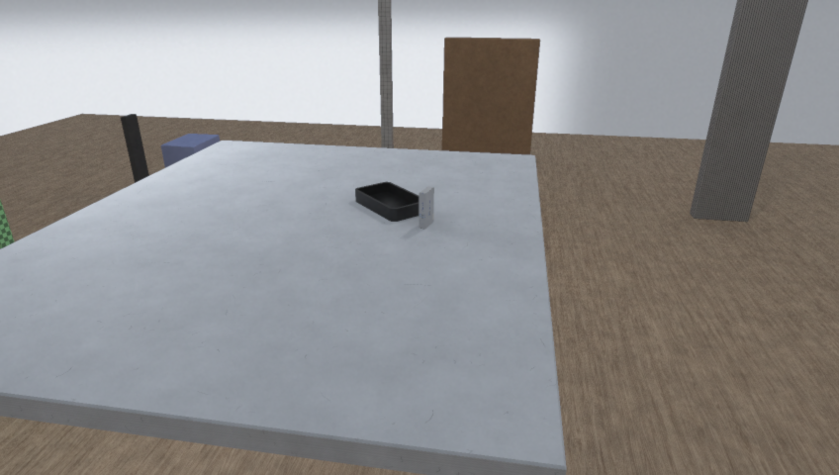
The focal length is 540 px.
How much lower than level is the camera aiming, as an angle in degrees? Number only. 24
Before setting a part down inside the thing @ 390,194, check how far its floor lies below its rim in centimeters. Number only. 1.8
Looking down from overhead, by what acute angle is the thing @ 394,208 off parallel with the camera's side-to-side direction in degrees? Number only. 54
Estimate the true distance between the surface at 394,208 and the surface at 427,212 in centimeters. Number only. 6.0
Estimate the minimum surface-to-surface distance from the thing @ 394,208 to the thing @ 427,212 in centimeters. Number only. 2.7
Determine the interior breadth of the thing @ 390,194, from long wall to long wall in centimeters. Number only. 6.6
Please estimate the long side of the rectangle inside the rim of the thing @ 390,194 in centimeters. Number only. 12.0
